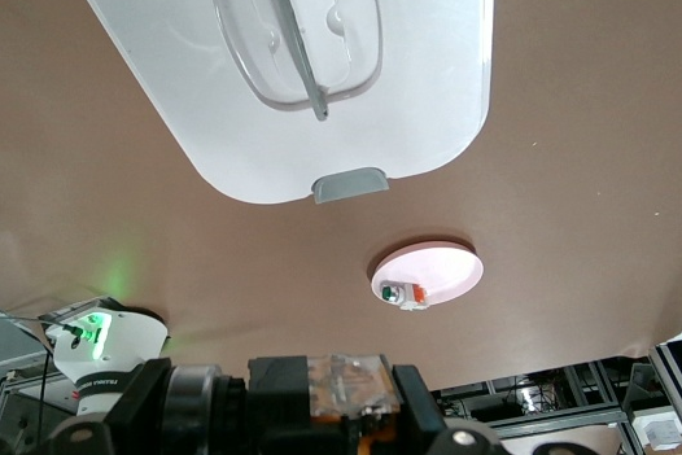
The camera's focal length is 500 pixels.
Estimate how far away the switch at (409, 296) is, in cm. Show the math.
Physical span ≈ 8.0 cm
Endpoints: (382, 294), (426, 298)
Span in pixels = √((426 - 382)² + (298 - 294)²) = 44 px
Distance from the camera = focal length × physical span / span in pixels = 500 × 8.0 / 44 = 90.9 cm
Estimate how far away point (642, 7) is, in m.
0.48
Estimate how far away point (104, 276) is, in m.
0.80
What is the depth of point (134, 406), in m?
0.13
